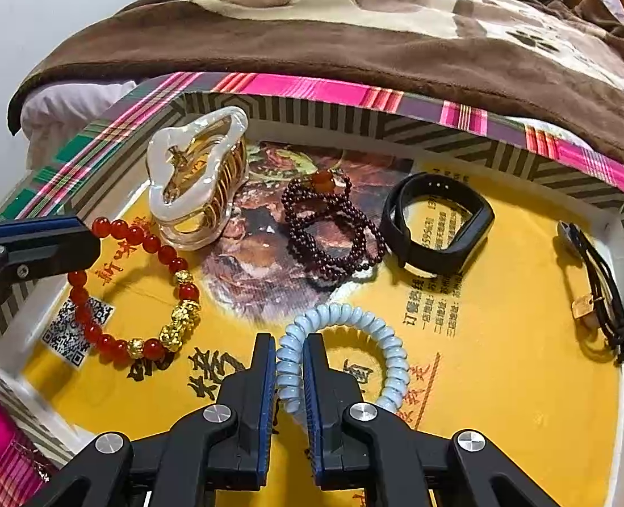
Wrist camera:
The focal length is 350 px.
Q: Compared to the surface at x=527, y=434, how much farther from the lens is the surface at x=36, y=20?
A: approximately 26.6 inches
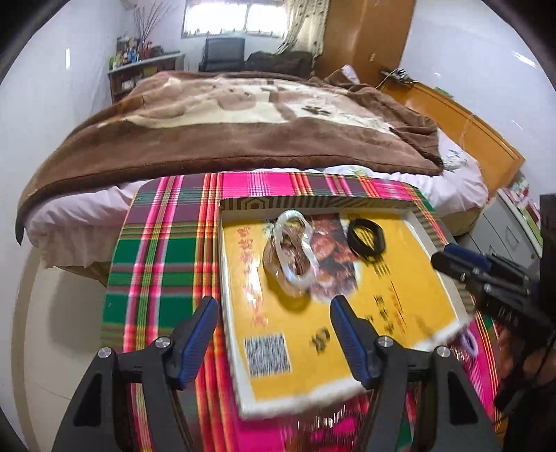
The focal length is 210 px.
Q: Compared to the surface at x=282, y=242, how much farther from the lens is the surface at x=230, y=227?
A: approximately 1.8 inches
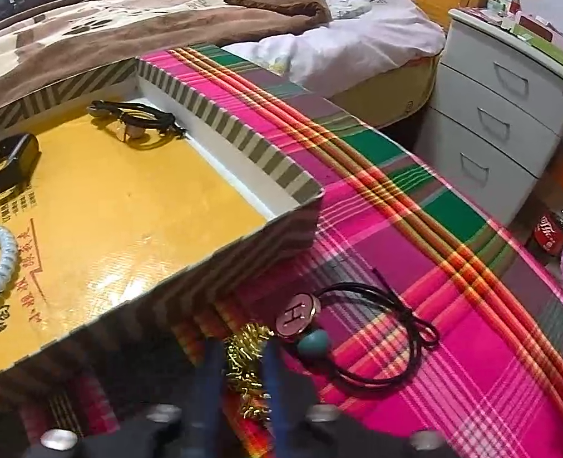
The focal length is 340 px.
Q: Compared to the surface at x=356, y=424, how much farther from the lens is the surface at x=165, y=93?
A: approximately 6.3 inches
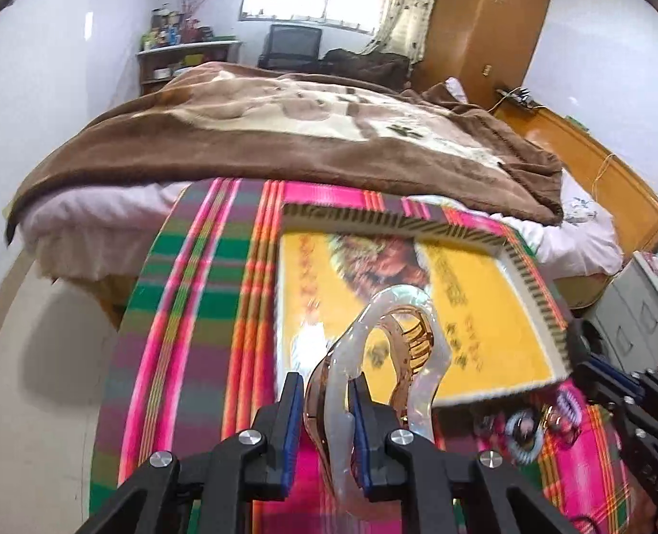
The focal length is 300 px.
Q: Compared to the surface at x=278, y=421, how much farther from the lens is the surface at x=196, y=234?
A: approximately 9.2 inches
